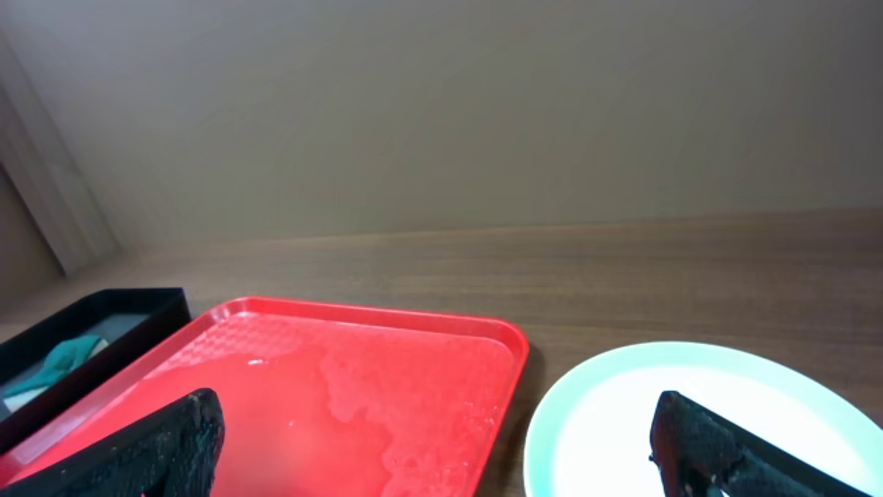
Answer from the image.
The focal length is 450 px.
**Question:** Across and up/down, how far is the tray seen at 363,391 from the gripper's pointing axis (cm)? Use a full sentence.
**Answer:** Move the gripper 6.5 centimeters to the left and 20.1 centimeters down.

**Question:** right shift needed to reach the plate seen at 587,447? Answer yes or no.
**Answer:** Yes

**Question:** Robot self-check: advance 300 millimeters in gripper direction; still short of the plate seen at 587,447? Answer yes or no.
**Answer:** No

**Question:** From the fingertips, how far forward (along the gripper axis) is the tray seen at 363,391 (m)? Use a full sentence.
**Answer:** Along the gripper's pointing direction, the tray seen at 363,391 lies ahead of the fingertips by 0.225 meters.

